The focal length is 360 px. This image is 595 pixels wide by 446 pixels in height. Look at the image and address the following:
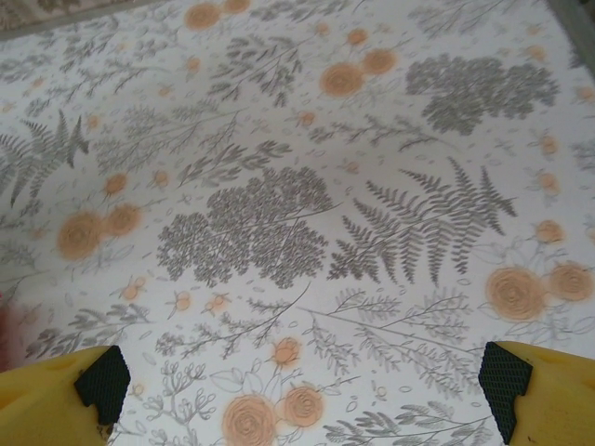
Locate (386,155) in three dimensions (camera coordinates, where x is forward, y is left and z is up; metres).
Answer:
(0.317, -0.075, 0.059)

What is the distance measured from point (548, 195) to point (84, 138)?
42.8 cm

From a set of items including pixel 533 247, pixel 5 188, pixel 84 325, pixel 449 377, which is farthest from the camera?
pixel 5 188

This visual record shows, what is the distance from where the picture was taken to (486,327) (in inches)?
10.31

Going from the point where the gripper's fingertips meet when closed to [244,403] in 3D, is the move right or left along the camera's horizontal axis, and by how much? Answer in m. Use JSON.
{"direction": "left", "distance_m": 0.042}

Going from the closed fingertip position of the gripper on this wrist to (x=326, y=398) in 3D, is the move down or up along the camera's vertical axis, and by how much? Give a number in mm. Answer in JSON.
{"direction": "down", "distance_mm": 90}

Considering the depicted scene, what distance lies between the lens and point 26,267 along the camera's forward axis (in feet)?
1.054

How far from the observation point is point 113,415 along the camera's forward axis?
0.088 metres

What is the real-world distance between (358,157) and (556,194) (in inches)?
6.35

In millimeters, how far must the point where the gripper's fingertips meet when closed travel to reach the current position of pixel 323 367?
187

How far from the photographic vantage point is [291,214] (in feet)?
1.013

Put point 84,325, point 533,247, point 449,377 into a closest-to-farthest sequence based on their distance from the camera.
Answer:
point 449,377
point 533,247
point 84,325

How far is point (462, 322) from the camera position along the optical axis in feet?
0.869

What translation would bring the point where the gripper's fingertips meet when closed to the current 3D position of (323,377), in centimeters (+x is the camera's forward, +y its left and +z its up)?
(17.0, -1.5, -7.7)

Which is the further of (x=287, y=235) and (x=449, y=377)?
(x=287, y=235)

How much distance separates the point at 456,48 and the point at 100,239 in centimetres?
37.6

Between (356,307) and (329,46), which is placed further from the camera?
(329,46)

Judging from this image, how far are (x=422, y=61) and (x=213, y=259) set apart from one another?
26.8 centimetres

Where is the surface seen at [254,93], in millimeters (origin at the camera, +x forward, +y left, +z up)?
(355, 45, 127)

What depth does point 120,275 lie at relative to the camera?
308mm

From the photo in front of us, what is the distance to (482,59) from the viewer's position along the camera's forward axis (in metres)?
0.338

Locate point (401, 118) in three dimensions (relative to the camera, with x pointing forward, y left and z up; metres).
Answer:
(0.327, -0.091, 0.094)

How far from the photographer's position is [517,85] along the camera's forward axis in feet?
1.066

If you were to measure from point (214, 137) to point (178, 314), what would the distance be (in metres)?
0.164

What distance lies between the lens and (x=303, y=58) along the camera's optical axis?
1.190 feet

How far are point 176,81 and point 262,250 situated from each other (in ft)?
0.680

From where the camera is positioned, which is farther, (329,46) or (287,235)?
(329,46)
